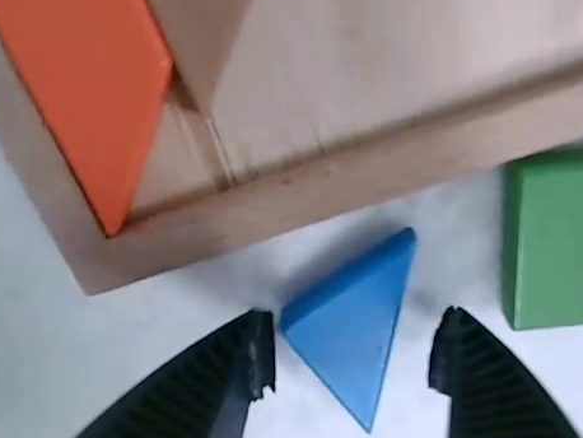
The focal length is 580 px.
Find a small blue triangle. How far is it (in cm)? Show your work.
Location: (359, 301)
Edge pixels: (287, 305), (394, 331)
Apparent size = √((394 - 287)² + (331 - 305)²) = 110 px
Physical size ≈ 2.4 cm
Distance from the camera = focal length × physical size / apparent size = 580 × 2.4 / 110 = 12.7 cm
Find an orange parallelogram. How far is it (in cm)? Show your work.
Location: (74, 66)
Edge pixels: (29, 93), (158, 27)
Apparent size = √((158 - 29)² + (93 - 27)²) = 145 px
Physical size ≈ 2.6 cm
Distance from the camera = focal length × physical size / apparent size = 580 × 2.6 / 145 = 10.4 cm
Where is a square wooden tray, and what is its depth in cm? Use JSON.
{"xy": [392, 175], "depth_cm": 11.3}
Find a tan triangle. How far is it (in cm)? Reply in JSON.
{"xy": [206, 1], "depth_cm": 9.8}
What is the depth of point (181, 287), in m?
0.13
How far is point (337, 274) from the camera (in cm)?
12.5
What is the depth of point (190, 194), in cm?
11.8
